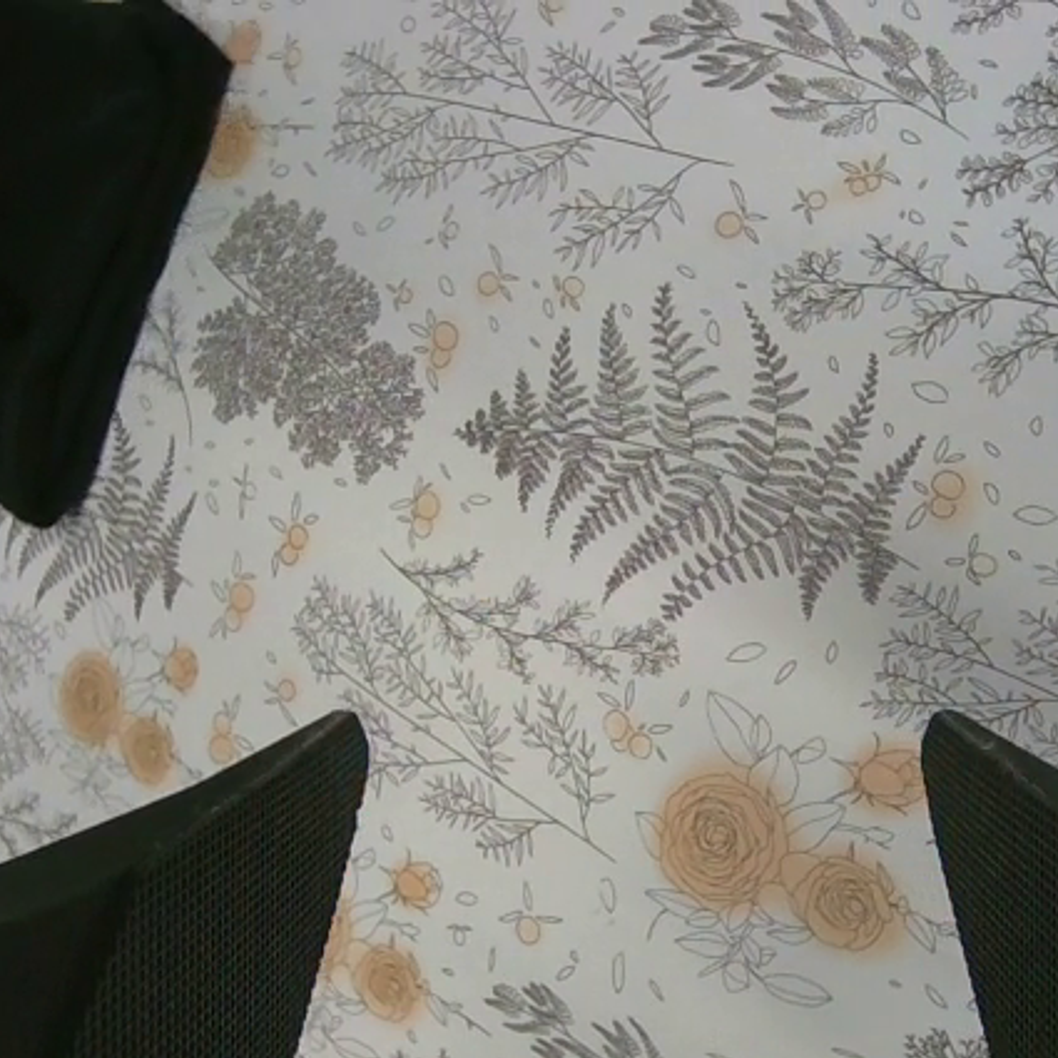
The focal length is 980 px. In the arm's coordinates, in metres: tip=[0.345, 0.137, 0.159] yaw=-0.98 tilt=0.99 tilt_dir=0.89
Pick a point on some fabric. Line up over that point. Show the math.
Fabric: at (576, 598)
Spot straight below the gripper: (856, 702)
Error right in the image ~ -0.091 m
Error up in the image ~ 0.032 m
Image right, in the arm's axes = (cos(yaw), sin(yaw)) = (cos(-0.98), sin(-0.98)) = (0.557, -0.830)
Image up, in the arm's axes = (-sin(yaw), cos(yaw)) = (0.830, 0.557)
Move = error right * image right + error up * image up = -0.091 * (0.557, -0.830) + 0.032 * (0.830, 0.557) = (-0.024, 0.093) m
Target = tip + move = (0.345, 0.137) + (-0.024, 0.093) = (0.321, 0.230) m
Length of the move = sqrt((-0.024)**2 + 0.093**2) = 0.096 m
Lined up already (within 0.02 m)? 0.096 >= 0.02, so no
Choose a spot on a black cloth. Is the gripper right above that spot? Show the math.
Black cloth: at (33, 135)
Spot straight below the gripper: (856, 702)
Error right in the image ~ -0.352 m
Error up in the image ~ 0.240 m
Image right, in the arm's axes = (cos(yaw), sin(yaw)) = (cos(-0.98), sin(-0.98)) = (0.557, -0.830)
Image up, in the arm's axes = (-sin(yaw), cos(yaw)) = (0.830, 0.557)
Move = error right * image right + error up * image up = -0.352 * (0.557, -0.830) + 0.240 * (0.830, 0.557) = (0.003, 0.426) m
Target = tip + move = (0.345, 0.137) + (0.003, 0.426) = (0.348, 0.563) m
Length of the move = sqrt(0.003**2 + 0.426**2) = 0.426 m
Lined up (within 0.02 m)? 0.426 >= 0.02, so no
